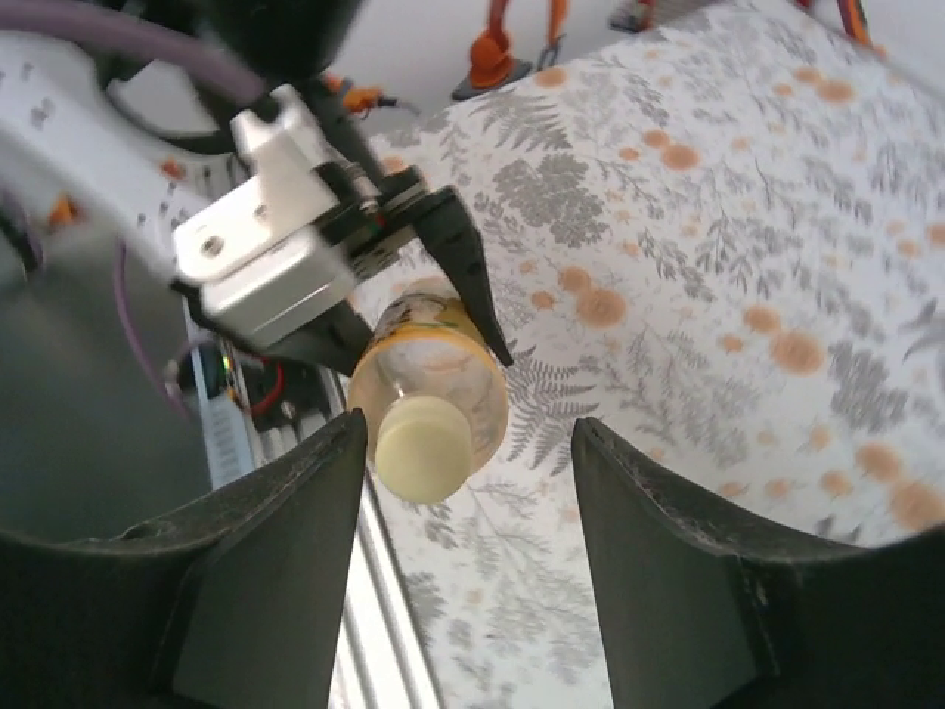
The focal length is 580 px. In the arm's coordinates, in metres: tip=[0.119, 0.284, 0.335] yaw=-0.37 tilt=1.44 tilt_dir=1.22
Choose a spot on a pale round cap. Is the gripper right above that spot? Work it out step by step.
Pale round cap: pixel (424, 435)
Going straight down, the gripper lands at: (547, 620)
Offset right in the picture ≈ -0.019 m
Offset up in the picture ≈ 0.010 m
Picture right, in the arm's axes = (cos(yaw), sin(yaw)) = (cos(-0.37), sin(-0.37)) = (0.932, -0.362)
Picture up, in the arm's axes = (-sin(yaw), cos(yaw)) = (0.362, 0.932)
Move = offset right × picture right + offset up × picture up = -0.019 × (0.932, -0.362) + 0.010 × (0.362, 0.932) = (-0.014, 0.016) m
New position = tip + move = (0.119, 0.284) + (-0.014, 0.016) = (0.105, 0.300) m
Length of the move = √((-0.014)² + 0.016²) = 0.021 m
Lined up (within 0.02 m)? 0.021 ≥ 0.02, so no
